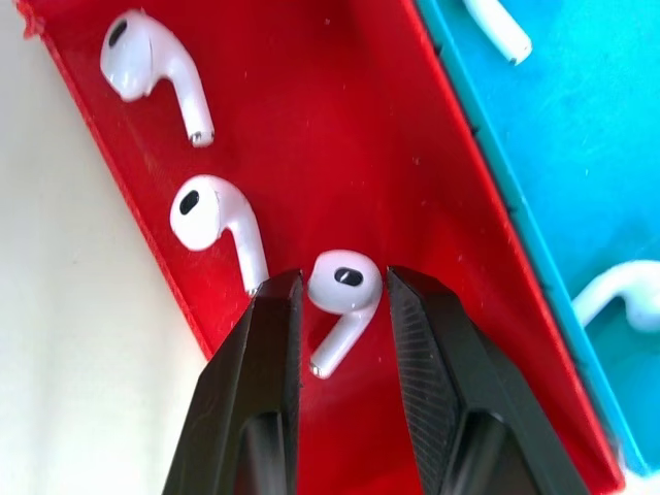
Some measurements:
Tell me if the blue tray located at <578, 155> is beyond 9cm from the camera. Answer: Yes
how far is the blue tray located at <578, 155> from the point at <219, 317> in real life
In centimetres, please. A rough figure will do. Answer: 10cm
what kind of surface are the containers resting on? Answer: a plain, pale surface
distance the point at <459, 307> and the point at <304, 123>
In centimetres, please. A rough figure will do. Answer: 6cm
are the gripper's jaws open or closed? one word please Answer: open
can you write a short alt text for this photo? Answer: a black gripper reaches for one of three white earbuds in a red tray, next to a blue tray holding more.
